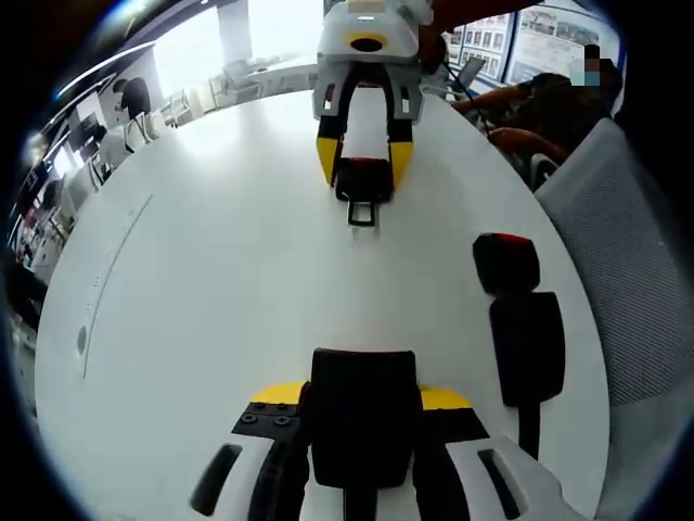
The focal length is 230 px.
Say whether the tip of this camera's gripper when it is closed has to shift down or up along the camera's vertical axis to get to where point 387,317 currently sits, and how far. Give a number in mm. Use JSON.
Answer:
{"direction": "up", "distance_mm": 33}

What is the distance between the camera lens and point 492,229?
18.9cm

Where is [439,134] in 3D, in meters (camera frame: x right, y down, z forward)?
(0.130, -0.227, 0.297)

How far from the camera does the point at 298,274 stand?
160 millimetres

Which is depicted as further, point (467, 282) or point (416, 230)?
point (416, 230)

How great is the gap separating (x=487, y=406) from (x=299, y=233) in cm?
18.7

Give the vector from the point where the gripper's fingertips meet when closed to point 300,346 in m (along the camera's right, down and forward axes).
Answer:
(-0.039, -0.016, 0.018)

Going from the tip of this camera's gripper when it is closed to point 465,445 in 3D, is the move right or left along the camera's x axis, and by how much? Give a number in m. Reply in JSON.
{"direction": "right", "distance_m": 0.030}

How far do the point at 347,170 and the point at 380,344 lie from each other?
150 millimetres

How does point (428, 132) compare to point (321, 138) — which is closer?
point (321, 138)

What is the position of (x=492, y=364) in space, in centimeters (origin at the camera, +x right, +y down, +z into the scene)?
(9.0, 5.8, 12.7)

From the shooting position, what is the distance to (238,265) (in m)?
0.164

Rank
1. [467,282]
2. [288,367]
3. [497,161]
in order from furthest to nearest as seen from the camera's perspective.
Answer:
[497,161] → [467,282] → [288,367]

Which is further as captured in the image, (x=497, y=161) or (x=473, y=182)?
(x=497, y=161)

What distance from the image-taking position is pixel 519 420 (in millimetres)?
101

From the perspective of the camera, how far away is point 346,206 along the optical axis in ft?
0.645

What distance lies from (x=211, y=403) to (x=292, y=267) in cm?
11.3

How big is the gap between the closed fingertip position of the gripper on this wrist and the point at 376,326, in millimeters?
39

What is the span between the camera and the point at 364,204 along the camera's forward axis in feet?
0.647

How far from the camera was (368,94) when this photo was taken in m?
0.421

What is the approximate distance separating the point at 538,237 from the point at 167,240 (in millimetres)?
397

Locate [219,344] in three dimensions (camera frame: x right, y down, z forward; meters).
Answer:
(-0.094, 0.046, 0.131)

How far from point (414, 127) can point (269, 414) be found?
0.394 m

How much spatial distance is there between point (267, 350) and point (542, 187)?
1.206ft

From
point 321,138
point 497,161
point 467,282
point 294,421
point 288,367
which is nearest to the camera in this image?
point 294,421

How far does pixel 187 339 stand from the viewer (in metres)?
0.131

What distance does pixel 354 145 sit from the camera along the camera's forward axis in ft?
0.853
